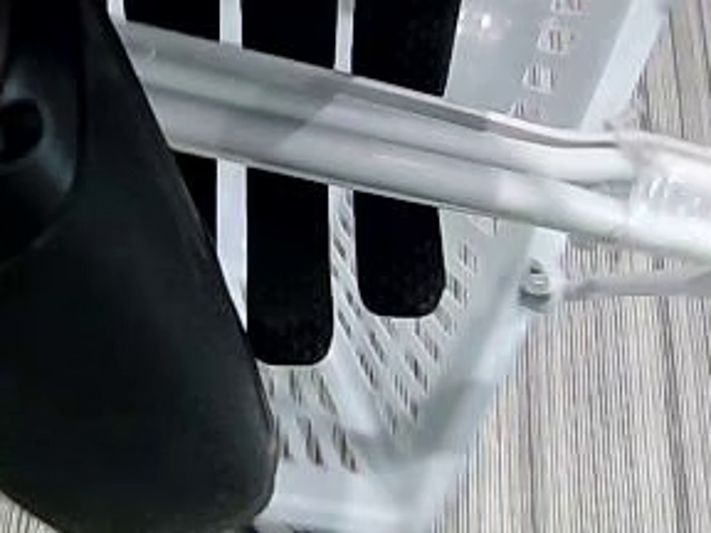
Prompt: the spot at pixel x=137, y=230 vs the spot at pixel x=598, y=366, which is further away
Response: The spot at pixel x=598, y=366

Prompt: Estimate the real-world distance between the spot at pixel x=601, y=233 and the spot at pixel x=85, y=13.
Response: Roughly 4.2 inches

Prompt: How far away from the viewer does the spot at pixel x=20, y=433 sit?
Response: Roughly 2.7 inches

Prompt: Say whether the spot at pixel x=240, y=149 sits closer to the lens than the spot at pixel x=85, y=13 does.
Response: No

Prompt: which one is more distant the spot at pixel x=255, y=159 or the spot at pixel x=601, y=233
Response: The spot at pixel x=601, y=233

